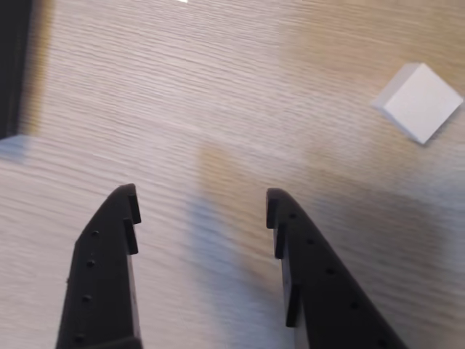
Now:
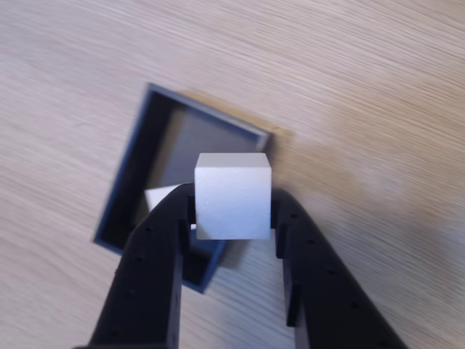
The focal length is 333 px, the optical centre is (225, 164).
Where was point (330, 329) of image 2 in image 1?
on the gripper
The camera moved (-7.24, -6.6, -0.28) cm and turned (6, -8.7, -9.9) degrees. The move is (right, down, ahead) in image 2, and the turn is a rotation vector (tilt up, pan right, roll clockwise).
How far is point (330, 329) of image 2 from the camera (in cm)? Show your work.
In image 1: it moves with the camera, so can't triangulate
Depth ≈ 6.4 cm
